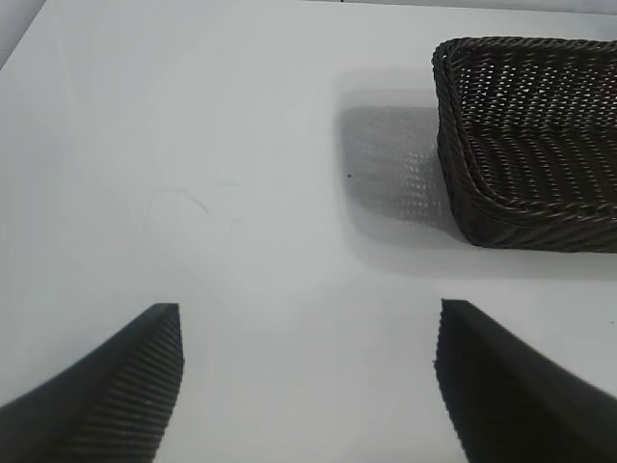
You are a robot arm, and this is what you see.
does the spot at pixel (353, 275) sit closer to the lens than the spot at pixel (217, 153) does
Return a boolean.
True
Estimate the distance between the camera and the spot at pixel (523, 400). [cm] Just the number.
8.5
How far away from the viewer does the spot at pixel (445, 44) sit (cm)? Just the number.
43.6
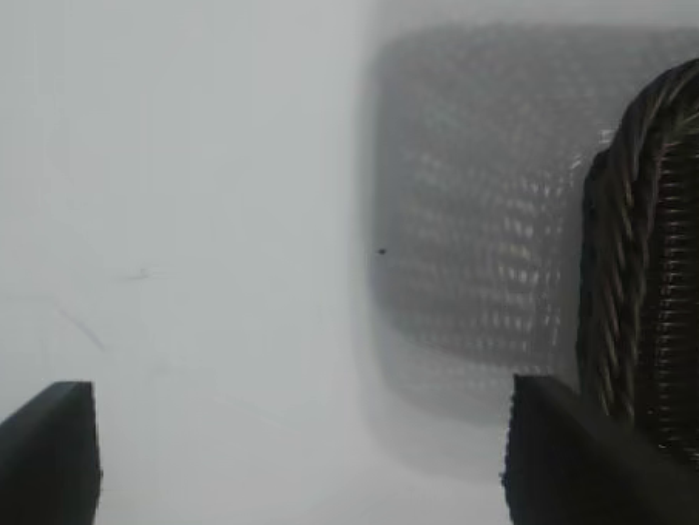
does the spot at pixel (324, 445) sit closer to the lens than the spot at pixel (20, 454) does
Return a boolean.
False
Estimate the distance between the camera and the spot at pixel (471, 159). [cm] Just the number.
38.4
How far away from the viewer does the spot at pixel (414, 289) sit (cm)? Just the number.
38.6
